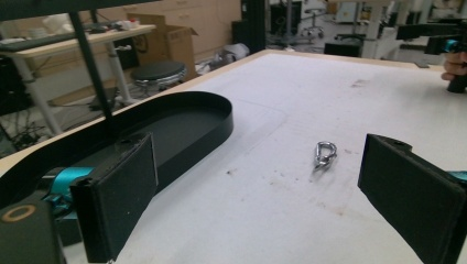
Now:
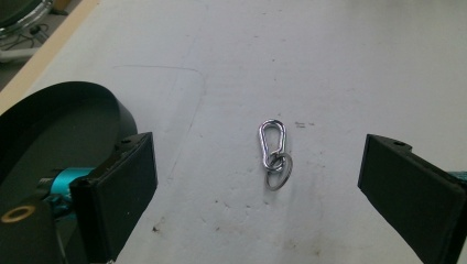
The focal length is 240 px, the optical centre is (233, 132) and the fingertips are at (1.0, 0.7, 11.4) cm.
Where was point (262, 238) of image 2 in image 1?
[302, 196]
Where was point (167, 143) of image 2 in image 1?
[251, 138]
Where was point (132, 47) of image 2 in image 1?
[243, 92]
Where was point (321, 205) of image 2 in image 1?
[351, 192]
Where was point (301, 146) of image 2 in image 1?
[345, 162]
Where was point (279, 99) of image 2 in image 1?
[336, 136]
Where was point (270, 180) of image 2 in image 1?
[317, 171]
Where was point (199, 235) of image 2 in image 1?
[258, 183]
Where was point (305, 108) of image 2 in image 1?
[354, 144]
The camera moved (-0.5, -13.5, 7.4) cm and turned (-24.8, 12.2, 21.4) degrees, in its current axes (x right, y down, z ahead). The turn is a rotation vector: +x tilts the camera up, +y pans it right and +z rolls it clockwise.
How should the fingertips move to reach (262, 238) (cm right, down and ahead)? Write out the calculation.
In image 1: (302, 196)
Lens distortion: small
With the camera's turn undone = (302, 196) rotated by (24.8, -12.2, -21.4) degrees = (248, 73)
Parallax in y = 73 - 238 = -165 px
Pixels from centre = 73 - 132 = -59 px
Depth = (focal length * move down - pixels from centre * move ahead) / parallax = (240 * (-13.5) - (-59) * 7.4) / (-165) = (-3240 - (-436.6)) / (-165) = -2803.4 / (-165) = 17.0 cm
Right of the camera = (x - centre x) * depth / focal length = (262 - 233) * 17.0 / 240 = 2.1 cm
Down from the camera = (y - centre y) * depth / focal length = (238 - 132) * 17.0 / 240 = 7.5 cm
From the fingertips = (right, down, depth) - fingertips = (2.1, 7.5, 17.0) - (1.0, 0.7, 11.4) = (1.1, 6.8, 5.6) cm
Between the fingers? no
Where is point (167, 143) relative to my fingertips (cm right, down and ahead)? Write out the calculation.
In image 1: (251, 138)
Lens distortion: small
With the camera's turn undone = (251, 138) rotated by (24.8, -12.2, -21.4) degrees = (179, 32)
Parallax in y = 32 - 143 = -111 px
Pixels from centre = 32 - 132 = -100 px
Depth = (focal length * move down - pixels from centre * move ahead) / parallax = (240 * (-13.5) - (-100) * 7.4) / (-111) = (-3240 - (-740)) / (-111) = -2500 / (-111) = 22.5 cm
Right of the camera = (x - centre x) * depth / focal length = (167 - 233) * 22.5 / 240 = -6.2 cm
Down from the camera = (y - centre y) * depth / focal length = (143 - 132) * 22.5 / 240 = 1.0 cm
From the fingertips = (right, down, depth) - fingertips = (-6.2, 1.0, 22.5) - (1.0, 0.7, 11.4) = (-7.2, 0.3, 11.1) cm
Between the fingers? no
